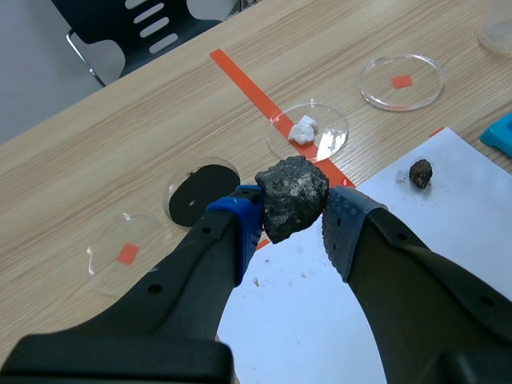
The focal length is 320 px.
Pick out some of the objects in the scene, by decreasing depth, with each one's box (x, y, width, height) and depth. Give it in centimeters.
black chair: [52, 0, 169, 86], 91.1 cm
clear petri dish: [360, 54, 86, 57], 36.5 cm
white rock: [298, 115, 20, 18], 35.1 cm
clear petri dish: [267, 102, 82, 61], 34.7 cm
clear petri dish: [162, 158, 78, 71], 34.3 cm
white rock: [288, 122, 26, 23], 34.2 cm
clear petri dish: [85, 213, 85, 84], 32.9 cm
small brown rock: [409, 159, 24, 31], 28.2 cm
white paper sheet: [218, 129, 294, 255], 25.7 cm
blue plastic object: [206, 185, 57, 101], 11.5 cm

